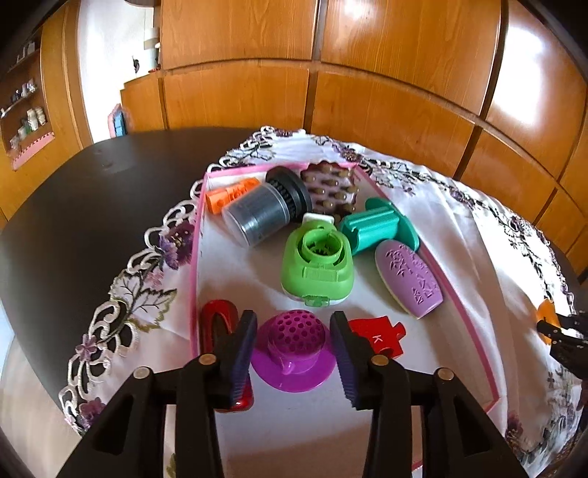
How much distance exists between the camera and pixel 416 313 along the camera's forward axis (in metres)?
0.15

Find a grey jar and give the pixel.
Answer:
[257,217]

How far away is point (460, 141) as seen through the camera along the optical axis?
1.159ft

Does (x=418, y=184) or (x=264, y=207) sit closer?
(x=264, y=207)

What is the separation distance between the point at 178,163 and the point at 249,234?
249mm

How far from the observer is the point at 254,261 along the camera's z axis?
188 mm

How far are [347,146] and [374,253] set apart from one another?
275 millimetres

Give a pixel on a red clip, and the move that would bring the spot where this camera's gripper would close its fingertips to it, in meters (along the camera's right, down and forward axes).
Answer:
(217, 324), offset (-0.045, 0.006, -0.003)

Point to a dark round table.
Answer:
[74, 205]

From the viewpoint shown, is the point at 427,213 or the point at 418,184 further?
the point at 418,184

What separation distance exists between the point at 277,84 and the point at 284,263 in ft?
1.39

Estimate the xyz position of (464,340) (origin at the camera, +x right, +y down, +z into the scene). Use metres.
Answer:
(0.133, 0.064, 0.129)

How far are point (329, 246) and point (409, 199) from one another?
0.20 m

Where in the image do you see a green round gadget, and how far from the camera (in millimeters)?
(315, 265), 145 millimeters

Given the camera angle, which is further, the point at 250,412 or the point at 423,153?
the point at 423,153

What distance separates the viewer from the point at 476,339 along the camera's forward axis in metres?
0.12

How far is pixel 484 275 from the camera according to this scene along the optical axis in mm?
206

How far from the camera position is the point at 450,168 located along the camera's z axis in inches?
16.20

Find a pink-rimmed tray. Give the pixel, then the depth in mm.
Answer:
[429, 349], 143 mm

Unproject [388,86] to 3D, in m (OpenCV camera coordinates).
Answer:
(0.190, -0.338, 0.323)

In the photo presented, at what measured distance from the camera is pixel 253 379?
0.13 m

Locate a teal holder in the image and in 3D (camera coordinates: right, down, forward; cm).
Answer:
(378, 226), at (7.3, -2.6, 18.0)

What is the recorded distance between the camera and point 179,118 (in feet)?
1.48
